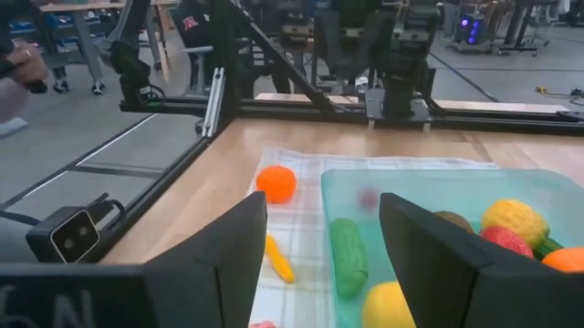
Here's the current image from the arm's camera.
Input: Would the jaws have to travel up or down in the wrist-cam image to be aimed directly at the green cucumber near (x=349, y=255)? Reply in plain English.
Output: To line up on the green cucumber near (x=349, y=255), the camera view shows the gripper should go down.
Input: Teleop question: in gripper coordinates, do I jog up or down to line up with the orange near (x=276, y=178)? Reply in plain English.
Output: For pointing at the orange near (x=276, y=178), the required vertical shift in gripper coordinates is down.
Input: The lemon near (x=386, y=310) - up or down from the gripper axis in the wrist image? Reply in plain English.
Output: Judging by the wrist camera, the tool tip reaches alignment with the lemon near (x=386, y=310) by moving down.
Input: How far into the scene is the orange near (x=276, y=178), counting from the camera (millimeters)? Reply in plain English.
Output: The orange near (x=276, y=178) appears at a camera distance of 376 mm.
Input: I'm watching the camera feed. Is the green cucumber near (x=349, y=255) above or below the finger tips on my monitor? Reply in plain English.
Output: The green cucumber near (x=349, y=255) appears below the finger tips in the 2D image.
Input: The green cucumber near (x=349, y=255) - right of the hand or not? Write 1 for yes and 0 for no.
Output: 1
